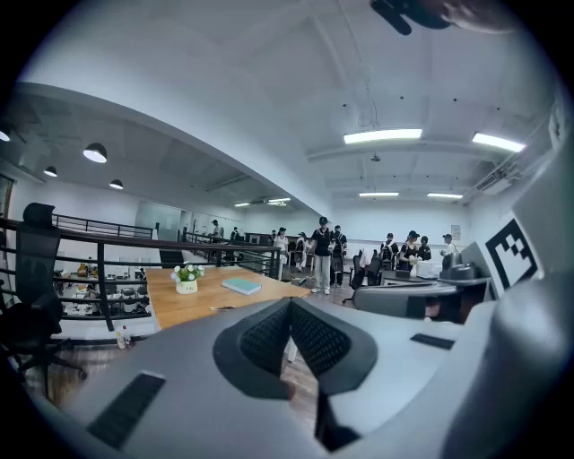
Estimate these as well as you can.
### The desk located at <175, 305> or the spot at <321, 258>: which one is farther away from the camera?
The spot at <321, 258>

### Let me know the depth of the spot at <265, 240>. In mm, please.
3604 millimetres

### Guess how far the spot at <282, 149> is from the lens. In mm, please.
2479 millimetres

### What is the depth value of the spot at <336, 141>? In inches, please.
104.0 inches

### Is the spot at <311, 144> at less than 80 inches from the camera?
No

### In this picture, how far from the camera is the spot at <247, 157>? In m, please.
1.773 metres

